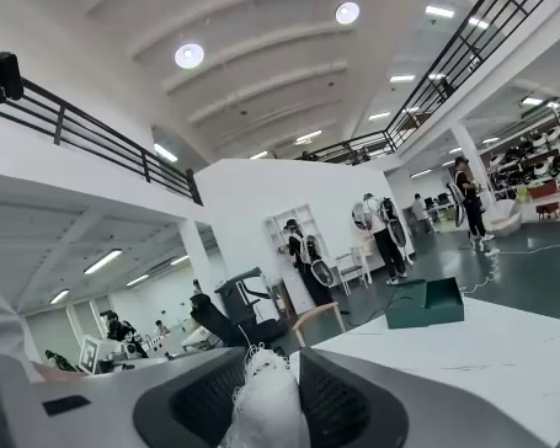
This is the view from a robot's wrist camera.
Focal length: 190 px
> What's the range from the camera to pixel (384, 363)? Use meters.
0.388 meters.
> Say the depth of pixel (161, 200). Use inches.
96.9 inches.
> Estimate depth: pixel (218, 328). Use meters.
1.548 meters, roughly.
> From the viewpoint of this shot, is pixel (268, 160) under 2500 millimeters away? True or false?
false
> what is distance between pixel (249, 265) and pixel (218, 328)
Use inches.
80.2 inches or so.
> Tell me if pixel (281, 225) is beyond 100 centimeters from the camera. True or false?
true
